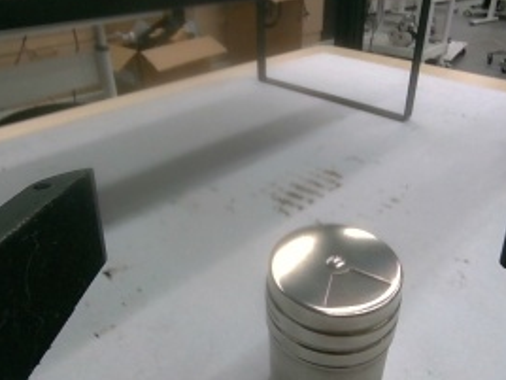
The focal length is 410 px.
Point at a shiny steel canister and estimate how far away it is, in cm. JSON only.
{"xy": [335, 280], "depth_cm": 12.0}
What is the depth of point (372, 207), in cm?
28.7
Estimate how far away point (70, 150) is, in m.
0.369
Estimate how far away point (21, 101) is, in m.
1.580
